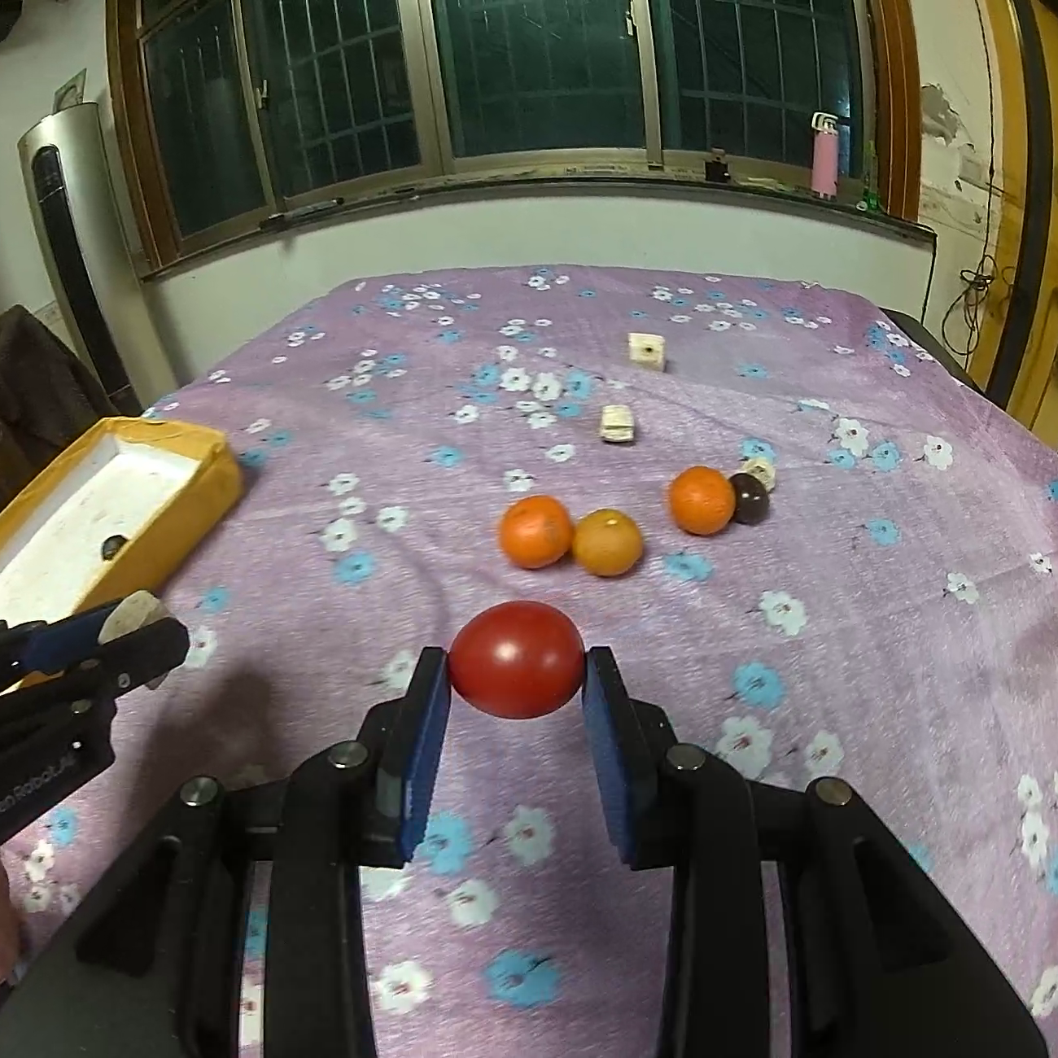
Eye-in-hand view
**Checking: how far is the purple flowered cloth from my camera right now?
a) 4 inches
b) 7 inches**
b)

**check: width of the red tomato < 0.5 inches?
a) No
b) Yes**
a)

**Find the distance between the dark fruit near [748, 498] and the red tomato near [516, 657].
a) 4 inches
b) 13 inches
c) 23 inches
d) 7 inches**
d)

